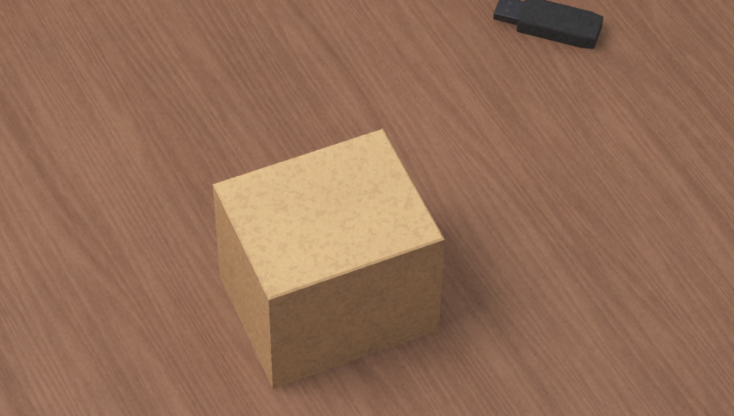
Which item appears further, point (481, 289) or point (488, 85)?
point (488, 85)

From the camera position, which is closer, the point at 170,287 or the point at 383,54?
the point at 170,287

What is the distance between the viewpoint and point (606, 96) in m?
0.97

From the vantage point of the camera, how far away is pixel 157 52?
98.7cm

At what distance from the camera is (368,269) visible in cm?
83.7

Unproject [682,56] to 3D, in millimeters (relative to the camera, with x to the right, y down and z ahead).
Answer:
(146, -70, 988)

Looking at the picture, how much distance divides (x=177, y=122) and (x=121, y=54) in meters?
0.05

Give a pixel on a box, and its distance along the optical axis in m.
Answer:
[329,256], 0.836 m

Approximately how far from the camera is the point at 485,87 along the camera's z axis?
0.98m

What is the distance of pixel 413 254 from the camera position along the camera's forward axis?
84.2 centimetres

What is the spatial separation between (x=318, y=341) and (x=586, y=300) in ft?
0.40

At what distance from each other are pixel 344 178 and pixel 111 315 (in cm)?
12.0

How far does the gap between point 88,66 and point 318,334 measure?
201mm

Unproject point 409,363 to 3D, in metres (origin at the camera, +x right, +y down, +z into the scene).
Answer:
(0.018, 0.064, 0.885)

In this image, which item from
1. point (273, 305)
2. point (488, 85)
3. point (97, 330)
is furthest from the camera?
point (488, 85)

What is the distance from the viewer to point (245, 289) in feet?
2.83

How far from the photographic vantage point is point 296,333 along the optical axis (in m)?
0.85

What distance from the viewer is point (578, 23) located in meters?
0.99
